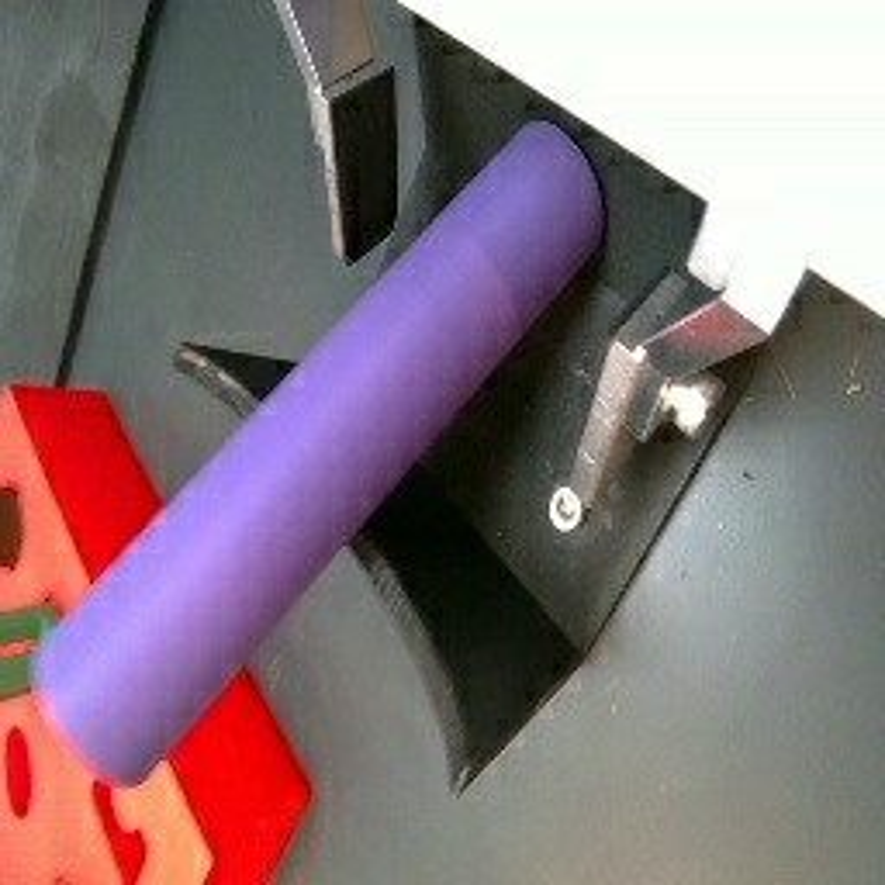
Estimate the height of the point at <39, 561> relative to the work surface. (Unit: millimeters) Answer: 50
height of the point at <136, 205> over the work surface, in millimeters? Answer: 0
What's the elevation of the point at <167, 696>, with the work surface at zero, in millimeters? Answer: 103
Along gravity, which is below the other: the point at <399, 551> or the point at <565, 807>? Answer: point at <565, 807>
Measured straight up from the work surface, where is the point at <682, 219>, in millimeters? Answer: 29
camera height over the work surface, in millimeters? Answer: 167
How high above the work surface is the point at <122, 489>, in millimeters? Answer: 16
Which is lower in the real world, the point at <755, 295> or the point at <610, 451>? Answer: point at <610, 451>
